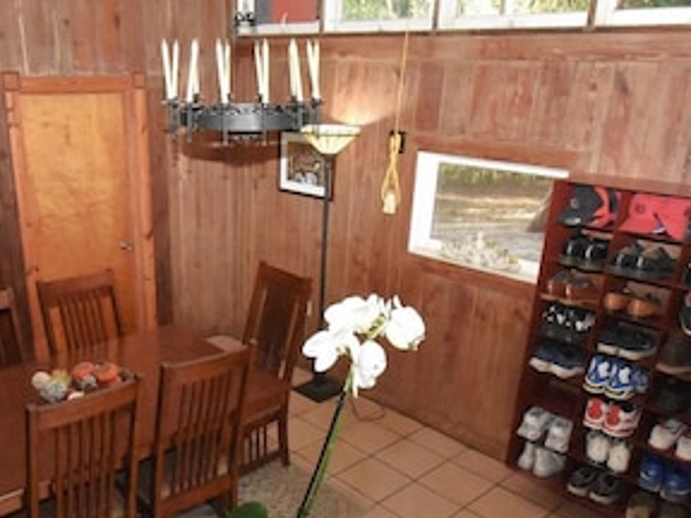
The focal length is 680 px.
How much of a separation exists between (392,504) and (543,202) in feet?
5.58

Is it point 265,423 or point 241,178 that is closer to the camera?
point 265,423

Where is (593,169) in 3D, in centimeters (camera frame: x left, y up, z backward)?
(-109, 39, -326)

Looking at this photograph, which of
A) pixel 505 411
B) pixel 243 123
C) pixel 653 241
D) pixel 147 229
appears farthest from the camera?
pixel 147 229

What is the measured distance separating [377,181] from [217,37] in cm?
158

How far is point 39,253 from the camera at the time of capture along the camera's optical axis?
4.00m

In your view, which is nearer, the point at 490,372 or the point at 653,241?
the point at 653,241

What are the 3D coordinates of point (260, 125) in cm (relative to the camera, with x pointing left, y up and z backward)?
(31, 46, -241)

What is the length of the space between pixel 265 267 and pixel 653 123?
1864 millimetres

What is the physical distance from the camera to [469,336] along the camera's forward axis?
3.79m

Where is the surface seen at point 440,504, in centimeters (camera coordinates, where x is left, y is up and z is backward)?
(-46, -123, -338)

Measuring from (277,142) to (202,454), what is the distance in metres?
2.57

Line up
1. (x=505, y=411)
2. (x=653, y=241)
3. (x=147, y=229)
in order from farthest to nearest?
(x=147, y=229) → (x=505, y=411) → (x=653, y=241)

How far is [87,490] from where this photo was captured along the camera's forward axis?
2.26 m

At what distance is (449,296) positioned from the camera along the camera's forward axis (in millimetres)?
3842

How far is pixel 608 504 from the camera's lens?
320 centimetres

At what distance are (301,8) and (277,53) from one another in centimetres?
31

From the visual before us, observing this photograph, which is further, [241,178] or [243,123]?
[241,178]

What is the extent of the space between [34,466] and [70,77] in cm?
266

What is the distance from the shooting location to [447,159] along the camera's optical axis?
3.82m

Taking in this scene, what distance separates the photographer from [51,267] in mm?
4110

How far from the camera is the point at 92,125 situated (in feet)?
13.7

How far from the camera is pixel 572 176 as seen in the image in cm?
315
